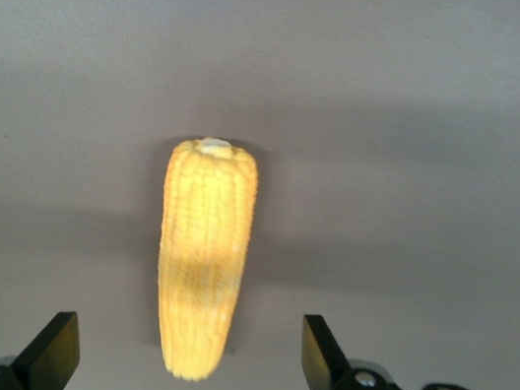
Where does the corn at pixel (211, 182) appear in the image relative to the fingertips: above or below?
above
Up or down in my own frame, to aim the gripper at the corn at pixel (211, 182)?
up
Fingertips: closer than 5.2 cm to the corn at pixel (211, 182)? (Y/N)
N
